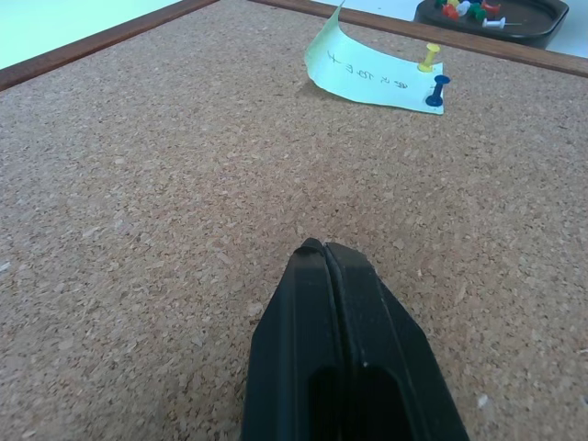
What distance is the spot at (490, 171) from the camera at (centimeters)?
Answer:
~13.7 centimeters
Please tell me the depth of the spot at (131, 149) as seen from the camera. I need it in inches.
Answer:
~5.8 inches
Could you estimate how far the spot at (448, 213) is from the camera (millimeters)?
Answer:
~122 millimeters
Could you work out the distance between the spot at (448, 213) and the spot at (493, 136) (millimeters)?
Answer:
~55 millimeters
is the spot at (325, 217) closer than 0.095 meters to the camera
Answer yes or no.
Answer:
No
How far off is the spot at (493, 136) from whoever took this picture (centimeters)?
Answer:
~15.2 centimeters
